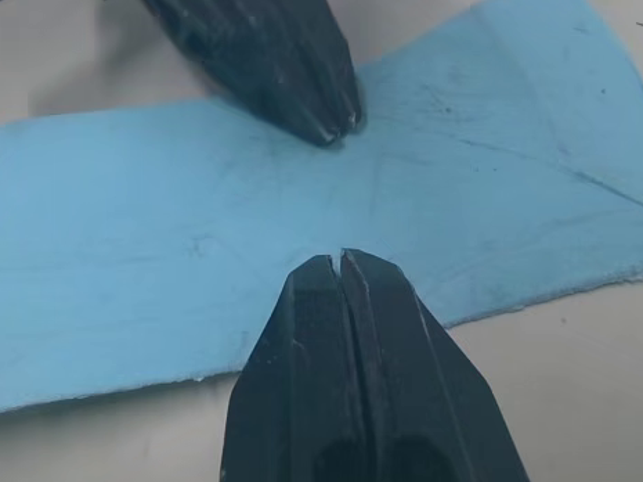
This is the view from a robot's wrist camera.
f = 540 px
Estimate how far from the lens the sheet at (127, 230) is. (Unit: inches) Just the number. 4
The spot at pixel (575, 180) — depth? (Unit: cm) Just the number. 11
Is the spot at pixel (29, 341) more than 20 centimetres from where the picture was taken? No.
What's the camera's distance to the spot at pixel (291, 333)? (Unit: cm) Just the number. 7
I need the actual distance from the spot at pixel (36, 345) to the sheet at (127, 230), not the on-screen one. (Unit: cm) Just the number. 3
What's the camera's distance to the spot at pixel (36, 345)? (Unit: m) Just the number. 0.10
